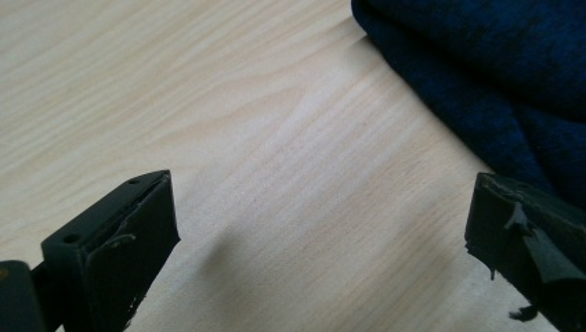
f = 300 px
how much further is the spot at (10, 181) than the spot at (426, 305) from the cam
Close to 1.3 inches.
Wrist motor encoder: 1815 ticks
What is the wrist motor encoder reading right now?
1815 ticks
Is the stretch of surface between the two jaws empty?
Yes, there is nothing lying between the jaws.
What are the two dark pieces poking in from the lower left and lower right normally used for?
Gripping and holding things
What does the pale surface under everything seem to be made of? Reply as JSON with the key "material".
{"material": "wood or wood-look laminate"}
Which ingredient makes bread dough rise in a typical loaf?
Yeast
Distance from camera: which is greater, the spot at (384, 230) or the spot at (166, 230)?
I think the spot at (384, 230).
